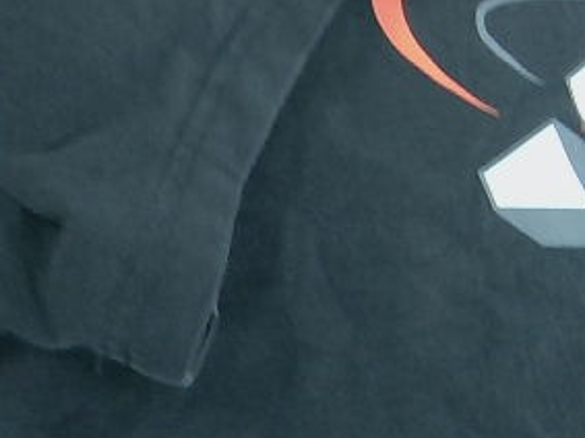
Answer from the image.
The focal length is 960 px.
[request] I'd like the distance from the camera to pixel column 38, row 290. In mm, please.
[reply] approximately 251 millimeters
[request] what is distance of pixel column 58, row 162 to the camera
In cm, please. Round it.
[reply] approximately 26 centimeters
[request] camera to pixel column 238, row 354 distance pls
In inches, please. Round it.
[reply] approximately 11 inches
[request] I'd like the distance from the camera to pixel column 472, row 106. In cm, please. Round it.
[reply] approximately 33 centimeters
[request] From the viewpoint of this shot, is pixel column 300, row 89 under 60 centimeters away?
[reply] yes
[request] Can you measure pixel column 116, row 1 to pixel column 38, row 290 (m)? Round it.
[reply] approximately 0.09 meters
